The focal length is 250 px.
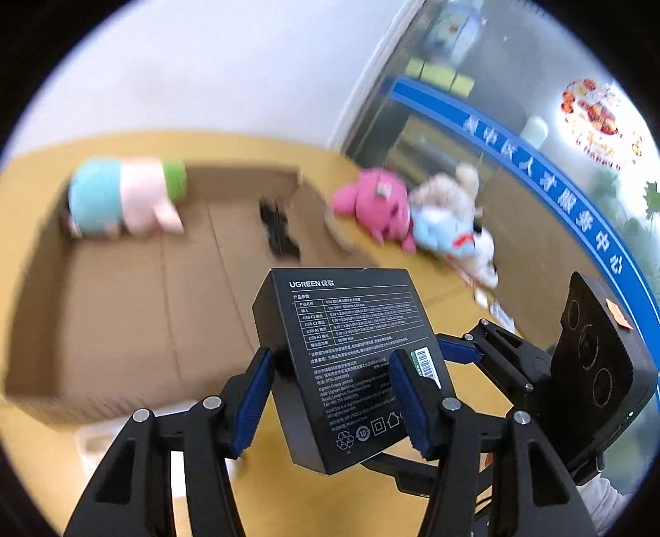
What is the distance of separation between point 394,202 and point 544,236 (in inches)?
18.74

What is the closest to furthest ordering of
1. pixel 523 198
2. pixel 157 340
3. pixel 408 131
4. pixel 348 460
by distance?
pixel 348 460
pixel 157 340
pixel 523 198
pixel 408 131

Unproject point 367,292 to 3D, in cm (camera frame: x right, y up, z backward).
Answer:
(2.0, -0.4, -14.2)

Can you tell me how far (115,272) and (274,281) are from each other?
274mm

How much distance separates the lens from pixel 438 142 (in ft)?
2.430

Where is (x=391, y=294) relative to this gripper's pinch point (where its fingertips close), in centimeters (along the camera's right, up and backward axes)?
(3.7, 2.9, -2.0)

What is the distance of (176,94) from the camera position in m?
0.504

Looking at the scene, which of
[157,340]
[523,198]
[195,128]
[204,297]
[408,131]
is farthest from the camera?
[408,131]

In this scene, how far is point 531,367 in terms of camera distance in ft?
0.444

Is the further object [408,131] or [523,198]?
[408,131]

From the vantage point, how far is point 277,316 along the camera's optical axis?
116 mm

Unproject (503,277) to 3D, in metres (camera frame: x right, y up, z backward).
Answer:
(0.528, 0.020, -0.652)

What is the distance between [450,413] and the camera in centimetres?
7.0

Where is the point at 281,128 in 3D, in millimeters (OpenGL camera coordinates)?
(-188, 587, -815)

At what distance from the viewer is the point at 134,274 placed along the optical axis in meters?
0.251

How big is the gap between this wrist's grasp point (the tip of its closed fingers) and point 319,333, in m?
0.019

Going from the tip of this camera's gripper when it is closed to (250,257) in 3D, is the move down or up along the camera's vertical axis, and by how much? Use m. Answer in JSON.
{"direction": "up", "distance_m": 0.075}

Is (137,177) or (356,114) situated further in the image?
(356,114)

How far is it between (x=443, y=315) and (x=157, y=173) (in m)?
0.555

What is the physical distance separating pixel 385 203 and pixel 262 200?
255 millimetres

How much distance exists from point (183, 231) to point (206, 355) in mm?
205

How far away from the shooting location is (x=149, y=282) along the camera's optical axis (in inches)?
10.10

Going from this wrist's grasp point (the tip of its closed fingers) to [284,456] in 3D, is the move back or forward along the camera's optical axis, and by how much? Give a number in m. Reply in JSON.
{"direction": "forward", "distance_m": 0.076}

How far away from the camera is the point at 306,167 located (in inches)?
28.24

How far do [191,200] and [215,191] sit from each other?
4.8 centimetres

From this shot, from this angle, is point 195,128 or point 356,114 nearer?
point 195,128

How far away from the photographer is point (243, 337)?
0.898ft
